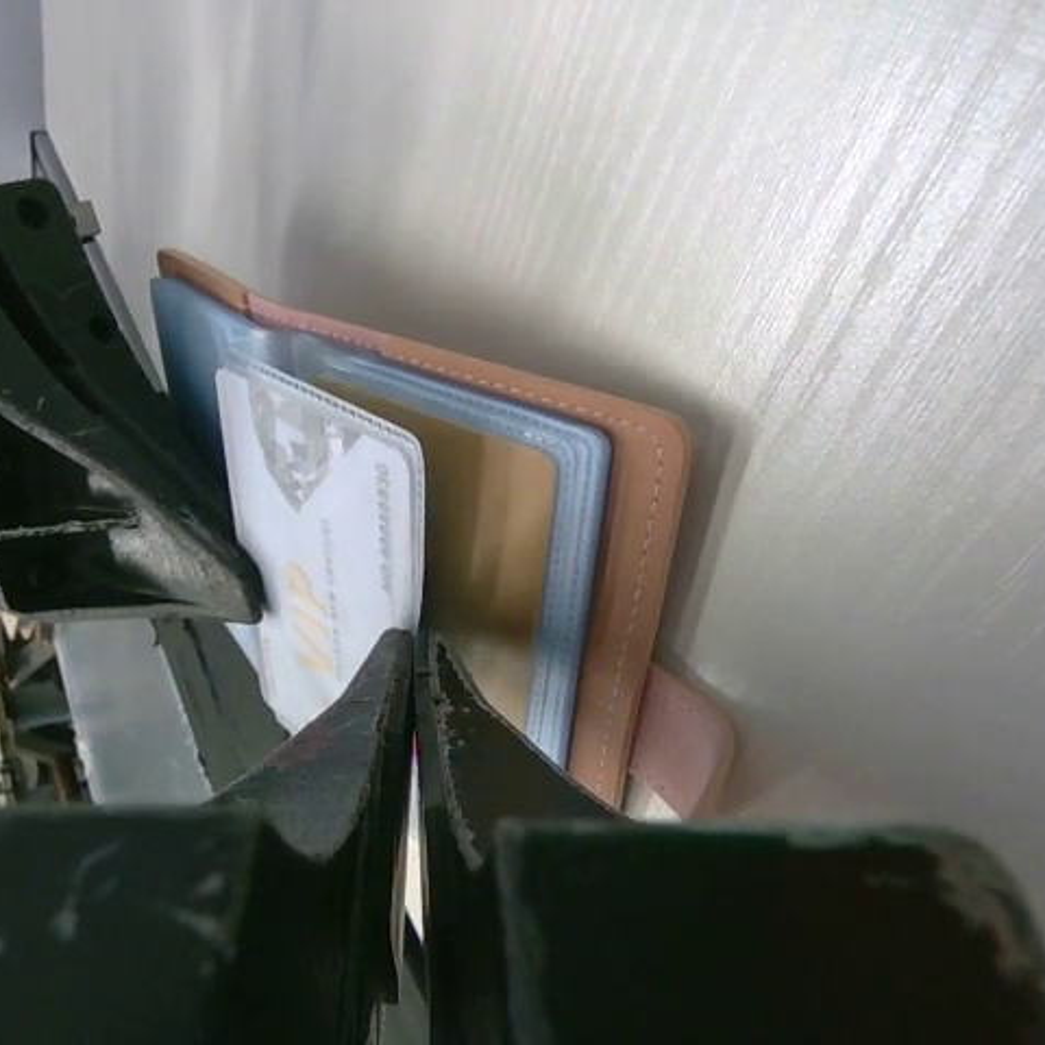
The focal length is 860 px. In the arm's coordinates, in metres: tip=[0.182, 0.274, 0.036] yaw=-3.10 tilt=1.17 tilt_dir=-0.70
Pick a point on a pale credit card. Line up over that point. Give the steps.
Pale credit card: at (325, 523)
Where the gripper would land: (475, 634)
Offset right in the picture ≈ -0.020 m
Offset up in the picture ≈ 0.019 m
Picture right, in the arm's axes = (cos(yaw), sin(yaw)) = (cos(-3.10), sin(-3.10)) = (-0.999, -0.042)
Picture up, in the arm's axes = (-sin(yaw), cos(yaw)) = (0.042, -0.999)
Move = offset right × picture right + offset up × picture up = -0.020 × (-0.999, -0.042) + 0.019 × (0.042, -0.999) = (0.021, -0.018) m
Target = tip + move = (0.182, 0.274) + (0.021, -0.018) = (0.203, 0.256) m
Distance to move = √(0.021² + (-0.018)²) = 0.028 m
Lined up to begin with (within 0.02 m)? 0.028 ≥ 0.02, so no
